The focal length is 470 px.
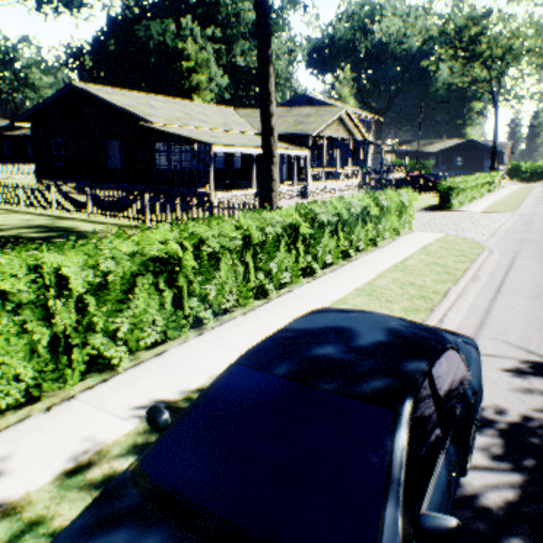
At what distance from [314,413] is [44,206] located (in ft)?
77.0

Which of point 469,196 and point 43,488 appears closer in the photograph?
point 43,488

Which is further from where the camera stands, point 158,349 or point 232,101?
point 232,101

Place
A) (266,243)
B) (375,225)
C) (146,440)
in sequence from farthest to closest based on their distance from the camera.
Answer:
(375,225), (266,243), (146,440)

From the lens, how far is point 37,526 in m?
3.93

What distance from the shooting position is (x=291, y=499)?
2.62m

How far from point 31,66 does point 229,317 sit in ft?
298

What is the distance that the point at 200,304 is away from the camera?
8.04 meters

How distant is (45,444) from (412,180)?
39.7 metres

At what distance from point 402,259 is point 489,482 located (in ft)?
32.6

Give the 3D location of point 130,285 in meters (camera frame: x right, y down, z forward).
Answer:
(-1.98, 0.19, 6.78)

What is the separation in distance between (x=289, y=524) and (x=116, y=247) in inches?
184

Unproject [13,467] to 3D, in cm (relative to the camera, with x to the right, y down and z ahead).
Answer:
(-244, 187, 465)

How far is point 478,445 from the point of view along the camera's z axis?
5099mm

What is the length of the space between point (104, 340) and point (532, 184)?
69.8 meters

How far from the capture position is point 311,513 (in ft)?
8.34

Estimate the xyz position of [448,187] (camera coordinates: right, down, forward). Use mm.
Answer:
(10795, -5096, 27600)

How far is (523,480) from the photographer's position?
4.53m

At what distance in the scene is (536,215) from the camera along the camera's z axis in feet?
87.8

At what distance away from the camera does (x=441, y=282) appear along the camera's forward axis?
11395 mm

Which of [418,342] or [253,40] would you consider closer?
[418,342]

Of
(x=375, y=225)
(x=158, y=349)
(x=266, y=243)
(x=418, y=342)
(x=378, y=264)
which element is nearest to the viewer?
(x=418, y=342)

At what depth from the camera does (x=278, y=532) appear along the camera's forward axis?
2.50 m
